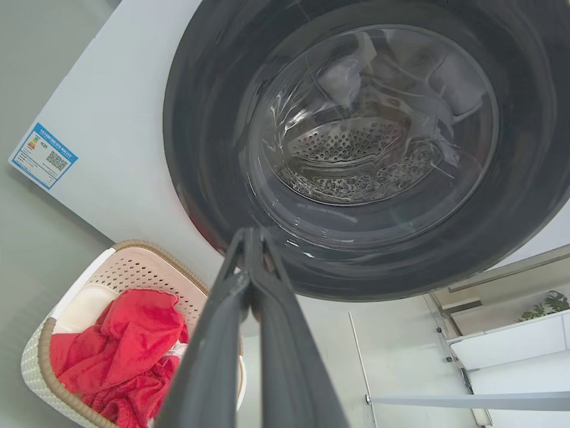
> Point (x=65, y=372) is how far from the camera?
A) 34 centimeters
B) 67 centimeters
A
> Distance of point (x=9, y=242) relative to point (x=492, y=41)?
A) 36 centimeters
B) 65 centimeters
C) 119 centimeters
B
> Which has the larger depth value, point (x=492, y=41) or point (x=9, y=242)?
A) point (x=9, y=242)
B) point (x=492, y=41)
A
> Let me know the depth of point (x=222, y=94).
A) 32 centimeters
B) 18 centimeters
A
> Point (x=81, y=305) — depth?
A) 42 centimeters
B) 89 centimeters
A
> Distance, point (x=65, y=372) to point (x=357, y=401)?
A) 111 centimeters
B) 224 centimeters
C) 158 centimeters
A
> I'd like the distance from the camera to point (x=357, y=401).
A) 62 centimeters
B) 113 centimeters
B
